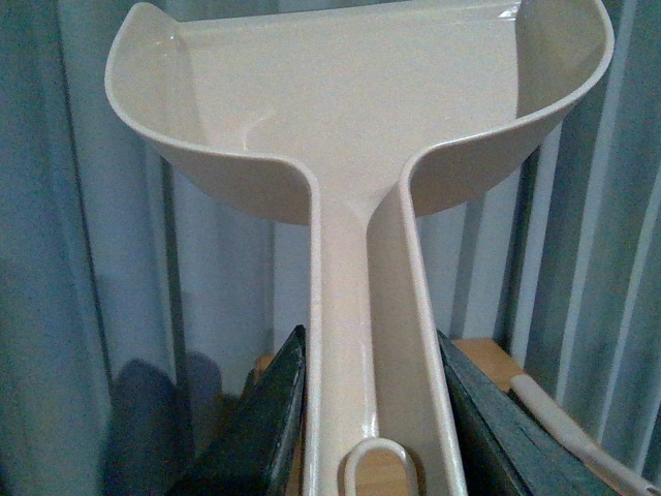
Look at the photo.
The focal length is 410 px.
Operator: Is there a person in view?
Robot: No, there isn't.
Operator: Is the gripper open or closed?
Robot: Closed on an object.
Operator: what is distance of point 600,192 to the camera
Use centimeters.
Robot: 74.8
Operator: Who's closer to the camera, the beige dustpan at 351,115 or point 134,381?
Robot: beige dustpan at 351,115
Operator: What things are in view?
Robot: A beige dustpan, dark gripper fingers, grey-blue curtains, a brown wooden surface and a pale bar.
